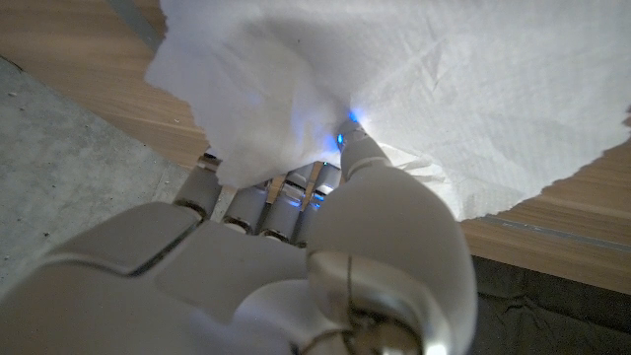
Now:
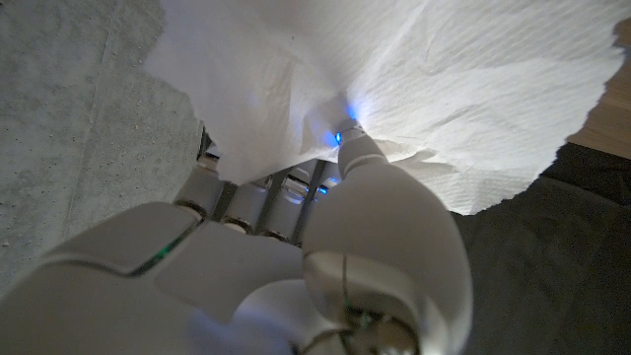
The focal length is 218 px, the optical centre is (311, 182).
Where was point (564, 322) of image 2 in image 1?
out of view
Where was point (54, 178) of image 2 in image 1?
out of view
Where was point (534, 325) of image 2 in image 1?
out of view
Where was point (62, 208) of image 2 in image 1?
out of view
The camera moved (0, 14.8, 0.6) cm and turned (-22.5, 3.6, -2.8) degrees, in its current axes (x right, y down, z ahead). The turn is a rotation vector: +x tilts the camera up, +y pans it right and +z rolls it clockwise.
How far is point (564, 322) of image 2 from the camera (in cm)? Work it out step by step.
Same point in image 1: out of view, so can't triangulate
Depth ≈ 62.0 cm
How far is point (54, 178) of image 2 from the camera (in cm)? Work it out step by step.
Same point in image 1: out of view, so can't triangulate
Depth ≈ 35.3 cm
